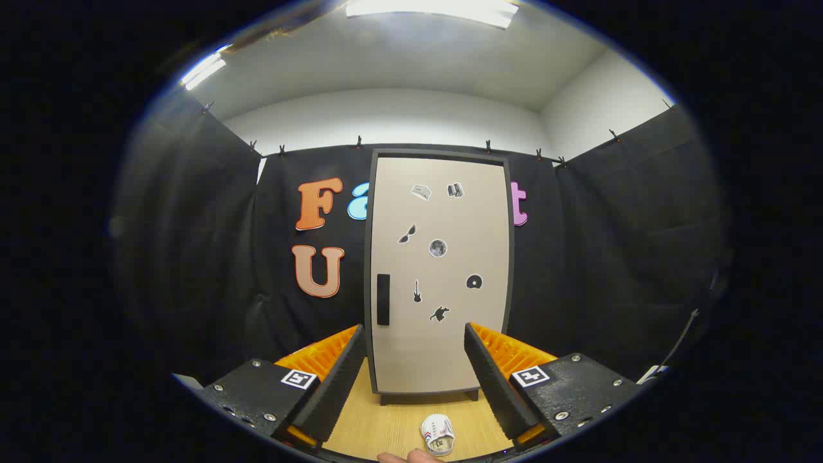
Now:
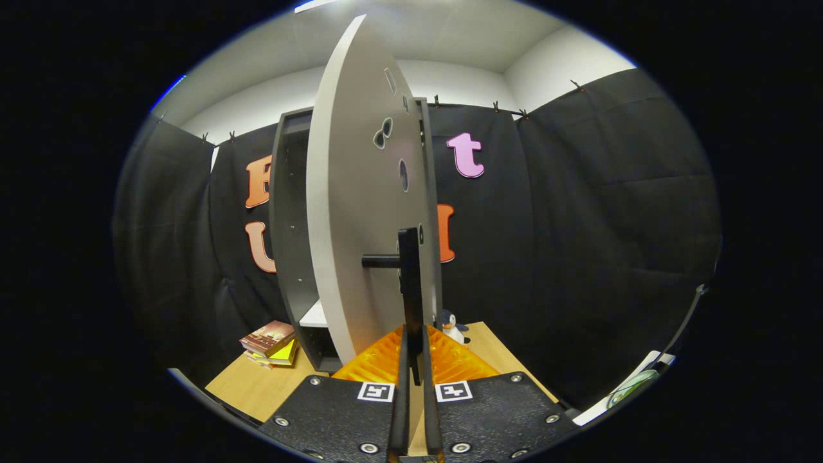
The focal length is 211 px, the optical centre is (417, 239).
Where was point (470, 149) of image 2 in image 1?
[517, 198]
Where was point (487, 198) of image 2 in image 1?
[528, 245]
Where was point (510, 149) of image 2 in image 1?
[549, 198]
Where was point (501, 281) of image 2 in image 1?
[531, 315]
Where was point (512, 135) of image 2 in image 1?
[552, 184]
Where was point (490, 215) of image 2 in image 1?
[529, 259]
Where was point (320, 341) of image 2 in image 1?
hidden
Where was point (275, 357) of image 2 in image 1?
hidden
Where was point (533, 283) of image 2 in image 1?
[558, 318]
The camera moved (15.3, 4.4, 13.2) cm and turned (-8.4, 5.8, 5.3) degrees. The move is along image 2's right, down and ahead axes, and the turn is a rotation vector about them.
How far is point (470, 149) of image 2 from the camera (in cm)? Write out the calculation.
Match in image 1: (517, 198)
Lens distortion: too large to triangulate
Depth ≈ 92.8 cm
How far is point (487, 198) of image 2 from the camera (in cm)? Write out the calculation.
Match in image 1: (528, 245)
Lens distortion: too large to triangulate
Depth ≈ 94.2 cm
